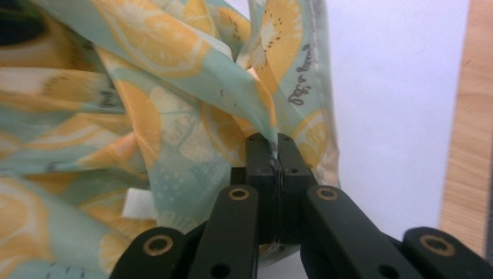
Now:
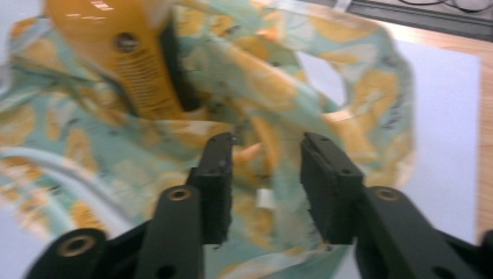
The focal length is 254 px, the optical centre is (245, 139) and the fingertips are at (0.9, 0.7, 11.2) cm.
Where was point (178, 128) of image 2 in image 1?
out of view
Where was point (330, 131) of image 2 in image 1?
[222, 98]
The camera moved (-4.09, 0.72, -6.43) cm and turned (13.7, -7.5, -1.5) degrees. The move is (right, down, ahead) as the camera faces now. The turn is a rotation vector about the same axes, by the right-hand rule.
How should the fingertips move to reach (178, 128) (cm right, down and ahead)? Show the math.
In image 1: out of view, so can't triangulate
Estimated depth ≈ 17.3 cm
Right of the camera = (x - centre x) * depth / focal length = (178 - 245) * 17.3 / 254 = -4.6 cm
Down from the camera = (y - centre y) * depth / focal length = (128 - 139) * 17.3 / 254 = -0.7 cm
Offset = (right, down, depth) - fingertips = (-4.6, -0.7, 17.3) - (0.9, 0.7, 11.2) = (-5.5, -1.4, 6.1) cm
Between the fingers? no
